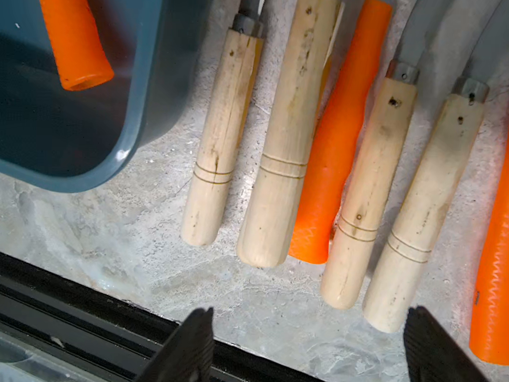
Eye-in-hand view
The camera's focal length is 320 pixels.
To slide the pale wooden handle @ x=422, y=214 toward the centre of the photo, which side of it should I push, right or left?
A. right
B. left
A.
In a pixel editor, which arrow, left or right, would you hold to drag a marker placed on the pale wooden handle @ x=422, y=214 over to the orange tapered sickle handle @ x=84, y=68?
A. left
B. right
A.
